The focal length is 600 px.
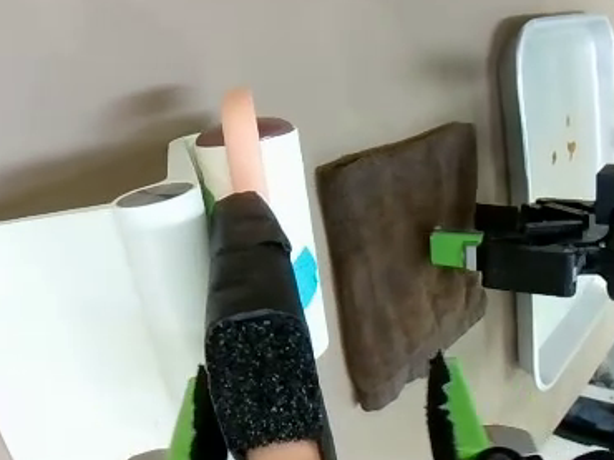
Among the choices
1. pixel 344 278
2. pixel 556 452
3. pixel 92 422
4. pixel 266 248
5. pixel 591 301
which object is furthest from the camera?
pixel 556 452

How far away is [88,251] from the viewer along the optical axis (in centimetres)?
18.0

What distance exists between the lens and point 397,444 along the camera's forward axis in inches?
16.76

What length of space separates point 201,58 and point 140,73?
0.034 m

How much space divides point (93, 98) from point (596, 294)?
0.687 m

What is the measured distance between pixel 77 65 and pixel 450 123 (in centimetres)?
28.0

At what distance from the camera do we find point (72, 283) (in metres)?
0.185

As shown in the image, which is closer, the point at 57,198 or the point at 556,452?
the point at 57,198

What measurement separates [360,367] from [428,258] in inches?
3.65

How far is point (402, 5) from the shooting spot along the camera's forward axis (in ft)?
1.233

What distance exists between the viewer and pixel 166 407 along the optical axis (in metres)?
0.195

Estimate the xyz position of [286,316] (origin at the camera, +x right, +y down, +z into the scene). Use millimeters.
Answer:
(-4, 16, 108)

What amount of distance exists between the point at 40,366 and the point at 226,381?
121 mm

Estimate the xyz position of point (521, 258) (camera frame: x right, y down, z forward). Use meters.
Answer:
(0.125, 0.016, 0.334)

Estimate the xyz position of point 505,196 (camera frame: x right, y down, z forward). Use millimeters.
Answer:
(174, -30, 506)

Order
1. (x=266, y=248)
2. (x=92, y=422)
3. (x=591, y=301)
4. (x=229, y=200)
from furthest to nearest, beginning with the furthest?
(x=591, y=301), (x=92, y=422), (x=229, y=200), (x=266, y=248)

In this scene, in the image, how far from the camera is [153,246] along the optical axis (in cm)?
16.0

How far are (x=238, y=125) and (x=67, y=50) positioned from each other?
0.082m

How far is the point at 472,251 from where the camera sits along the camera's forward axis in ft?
1.173

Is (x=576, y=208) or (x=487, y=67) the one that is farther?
(x=487, y=67)

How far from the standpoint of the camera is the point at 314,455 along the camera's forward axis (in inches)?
4.68

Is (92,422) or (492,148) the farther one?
(492,148)

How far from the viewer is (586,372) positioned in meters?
0.782
